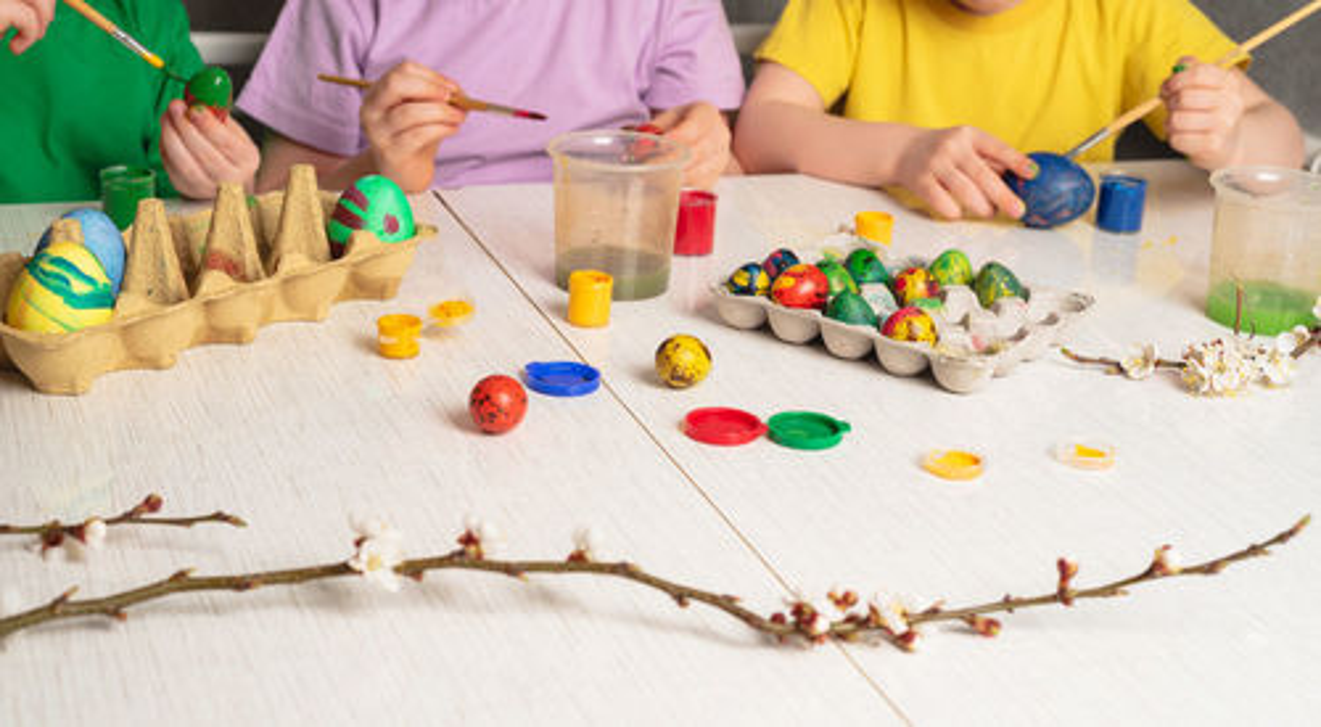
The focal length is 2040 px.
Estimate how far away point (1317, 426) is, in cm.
98.4
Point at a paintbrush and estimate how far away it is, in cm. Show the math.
Pixel: (461, 104)
Opposite edges: (326, 80), (540, 120)
Apparent span = √((540 - 326)² + (120 - 80)²) = 218 px
Real span ≈ 13.1 cm
Distance from the camera = focal length × real span / apparent span = 2040 × 13.1 / 218 = 122.6 cm
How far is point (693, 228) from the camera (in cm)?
117.4
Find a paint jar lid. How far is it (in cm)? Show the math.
Pixel: (722, 426)
Opposite edges: (685, 424), (764, 429)
Apparent span = √((764 - 685)² + (429 - 424)²) = 79 px
Real span ≈ 3.7 cm
Distance from the camera = focal length × real span / apparent span = 2040 × 3.7 / 79 = 95.5 cm
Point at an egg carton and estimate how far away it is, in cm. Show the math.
Pixel: (955, 331)
Opposite edges: (722, 318), (1063, 334)
Apparent span = √((1063 - 722)² + (334 - 318)²) = 341 px
Real span ≈ 17.2 cm
Distance from the camera = focal length × real span / apparent span = 2040 × 17.2 / 341 = 102.9 cm
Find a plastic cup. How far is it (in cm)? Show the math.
Pixel: (616, 207)
Opposite edges: (611, 130), (624, 300)
Apparent span = √((624 - 611)² + (300 - 130)²) = 170 px
Real span ≈ 9.3 cm
Distance from the camera = focal length × real span / apparent span = 2040 × 9.3 / 170 = 111.6 cm
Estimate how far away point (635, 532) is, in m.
0.87
